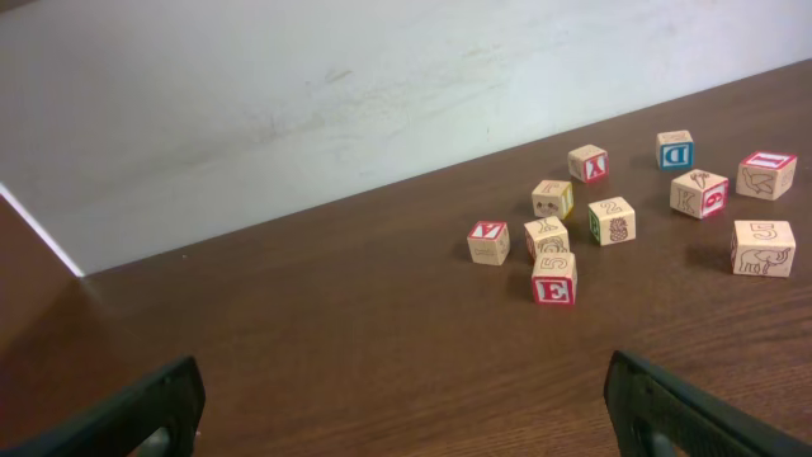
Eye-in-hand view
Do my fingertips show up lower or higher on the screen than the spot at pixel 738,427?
The fingertips are higher in the frame.
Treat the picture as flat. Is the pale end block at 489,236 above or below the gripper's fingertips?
The pale end block at 489,236 appears above the gripper's fingertips in the picture.
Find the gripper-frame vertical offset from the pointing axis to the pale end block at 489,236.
In the end effector's frame, the vertical correction needed to align with the pale end block at 489,236 is 10.3 cm down.
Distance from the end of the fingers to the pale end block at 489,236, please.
The gap from the gripper tips to the pale end block at 489,236 is around 30.1 cm.
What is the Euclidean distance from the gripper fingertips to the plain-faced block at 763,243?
Distance from the fingertips to the plain-faced block at 763,243: 31.2 cm.
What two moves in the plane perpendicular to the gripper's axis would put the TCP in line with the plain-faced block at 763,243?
To line the gripper up with the plain-faced block at 763,243 in its own frame, it should move 24.8 cm to the right and 6.1 cm down.
